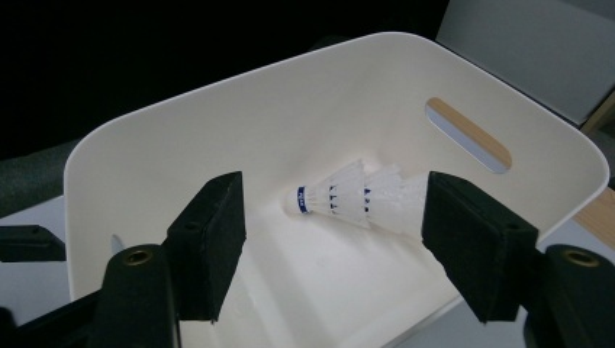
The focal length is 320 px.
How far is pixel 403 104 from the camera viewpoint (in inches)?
11.20

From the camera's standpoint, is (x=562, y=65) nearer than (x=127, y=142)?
No

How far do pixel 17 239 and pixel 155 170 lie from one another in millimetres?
84

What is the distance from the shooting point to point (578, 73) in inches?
43.26

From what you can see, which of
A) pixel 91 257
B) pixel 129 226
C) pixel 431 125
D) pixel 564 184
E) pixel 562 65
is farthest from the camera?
pixel 562 65

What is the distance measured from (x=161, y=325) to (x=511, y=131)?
231 millimetres

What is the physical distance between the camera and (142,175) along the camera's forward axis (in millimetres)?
216

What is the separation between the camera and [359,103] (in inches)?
11.35

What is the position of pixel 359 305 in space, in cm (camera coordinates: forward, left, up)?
(25.4, -4.2, -10.7)

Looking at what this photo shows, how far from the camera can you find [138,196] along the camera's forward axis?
218mm

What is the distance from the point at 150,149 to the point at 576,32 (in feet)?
4.574

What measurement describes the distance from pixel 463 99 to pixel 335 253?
164 millimetres

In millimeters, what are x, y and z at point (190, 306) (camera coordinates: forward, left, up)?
(71, 26, -30)

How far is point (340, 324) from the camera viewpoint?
0.245 meters

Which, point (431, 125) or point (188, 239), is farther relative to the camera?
point (431, 125)

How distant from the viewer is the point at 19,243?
0.517 feet

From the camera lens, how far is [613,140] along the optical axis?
1.224 meters
